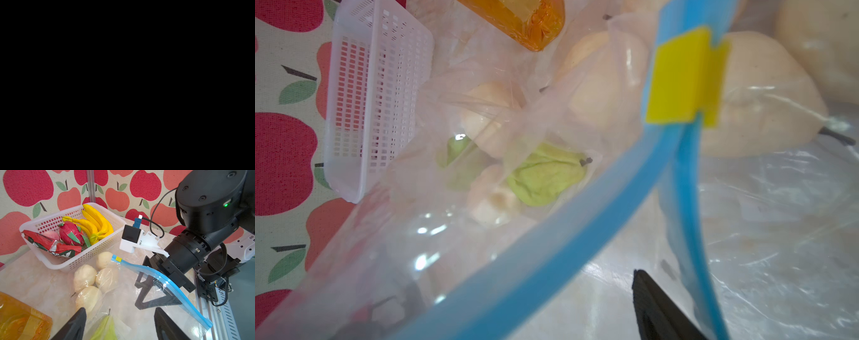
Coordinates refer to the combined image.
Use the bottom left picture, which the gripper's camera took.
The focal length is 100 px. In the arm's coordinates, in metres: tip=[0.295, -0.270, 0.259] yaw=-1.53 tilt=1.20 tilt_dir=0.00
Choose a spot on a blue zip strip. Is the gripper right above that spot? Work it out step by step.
Blue zip strip: at (158, 276)
Where the gripper would land: (112, 337)
Gap right in the picture ≈ 0.059 m
Gap up in the picture ≈ 0.052 m
Picture right, in the arm's axes = (cos(yaw), sin(yaw)) = (cos(-1.53), sin(-1.53)) = (0.041, -0.999)
Picture up, in the arm's axes = (-sin(yaw), cos(yaw)) = (0.999, 0.041)
Move = gap right × picture right + gap up × picture up = 0.059 × (0.041, -0.999) + 0.052 × (0.999, 0.041) = (0.054, -0.057) m
Target = tip + move = (0.295, -0.270) + (0.054, -0.057) = (0.349, -0.327) m
Length of the move = √(0.054² + (-0.057)²) = 0.079 m
Lined up (within 0.02 m)? 0.079 ≥ 0.02, so no
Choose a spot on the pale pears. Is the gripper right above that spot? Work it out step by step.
Pale pears: at (107, 278)
Where the gripper would land: (112, 337)
Gap right in the picture ≈ -0.027 m
Gap up in the picture ≈ 0.140 m
Picture right, in the arm's axes = (cos(yaw), sin(yaw)) = (cos(-1.53), sin(-1.53)) = (0.041, -0.999)
Picture up, in the arm's axes = (-sin(yaw), cos(yaw)) = (0.999, 0.041)
Move = gap right × picture right + gap up × picture up = -0.027 × (0.041, -0.999) + 0.140 × (0.999, 0.041) = (0.139, 0.033) m
Target = tip + move = (0.295, -0.270) + (0.139, 0.033) = (0.434, -0.237) m
Length of the move = √(0.139² + 0.033²) = 0.143 m
Lined up (within 0.02 m)? 0.143 ≥ 0.02, so no
